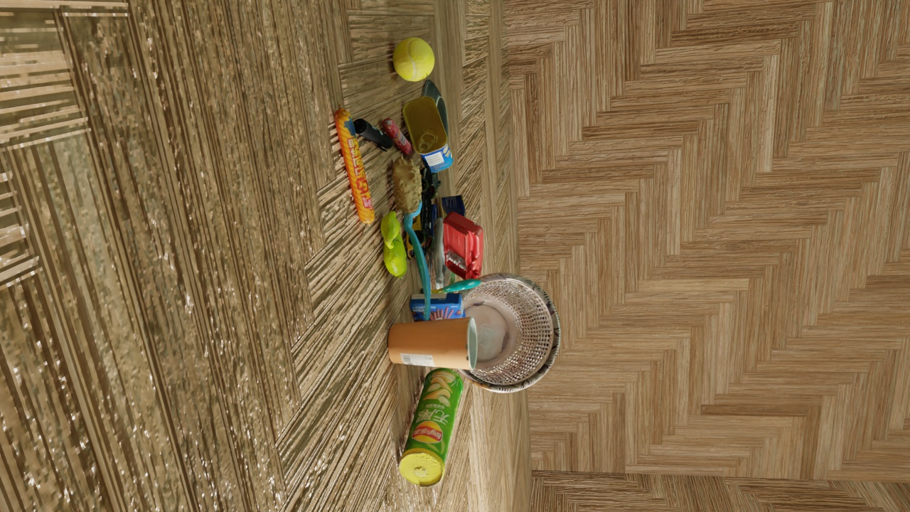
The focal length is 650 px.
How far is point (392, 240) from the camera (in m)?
0.919
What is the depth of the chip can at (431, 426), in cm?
107.3
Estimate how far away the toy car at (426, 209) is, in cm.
107.5
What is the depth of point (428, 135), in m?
1.058
